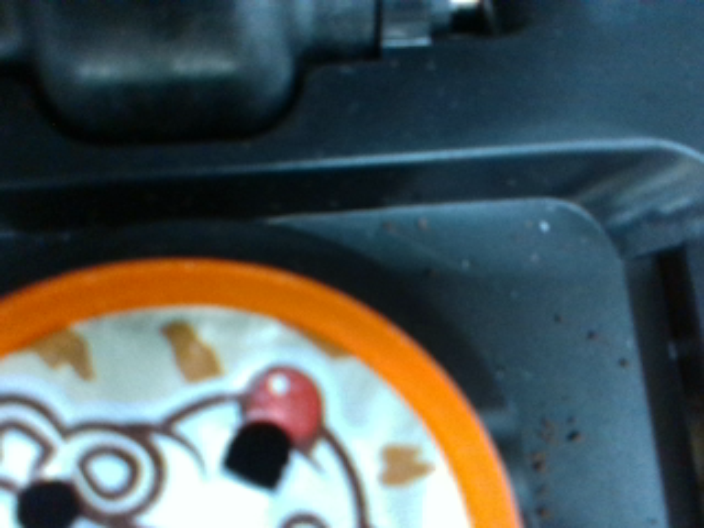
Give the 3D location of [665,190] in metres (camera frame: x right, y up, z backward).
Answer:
(0.029, 0.007, -0.065)

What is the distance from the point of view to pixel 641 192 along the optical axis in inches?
2.60

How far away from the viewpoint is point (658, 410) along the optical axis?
6.6 centimetres

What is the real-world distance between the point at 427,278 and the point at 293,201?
1.5cm

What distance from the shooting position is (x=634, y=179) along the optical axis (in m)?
0.065

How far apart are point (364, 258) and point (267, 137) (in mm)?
14

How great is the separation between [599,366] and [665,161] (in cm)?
2.1

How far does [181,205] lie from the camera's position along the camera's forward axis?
0.208 feet

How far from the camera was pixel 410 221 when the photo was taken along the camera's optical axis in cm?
6.8

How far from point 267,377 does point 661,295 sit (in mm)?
43

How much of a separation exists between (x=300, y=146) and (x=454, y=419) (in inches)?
1.07

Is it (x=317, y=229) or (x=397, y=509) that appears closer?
(x=397, y=509)

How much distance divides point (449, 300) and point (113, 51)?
38 millimetres

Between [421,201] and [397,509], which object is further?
[421,201]

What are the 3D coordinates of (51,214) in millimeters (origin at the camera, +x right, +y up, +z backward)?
(-29, 4, -62)

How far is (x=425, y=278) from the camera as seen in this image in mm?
67

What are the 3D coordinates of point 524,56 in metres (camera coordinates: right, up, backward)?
(0.015, 0.019, -0.063)

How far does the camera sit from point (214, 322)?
4.8 centimetres

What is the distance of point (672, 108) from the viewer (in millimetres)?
63

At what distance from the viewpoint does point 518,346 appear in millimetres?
67
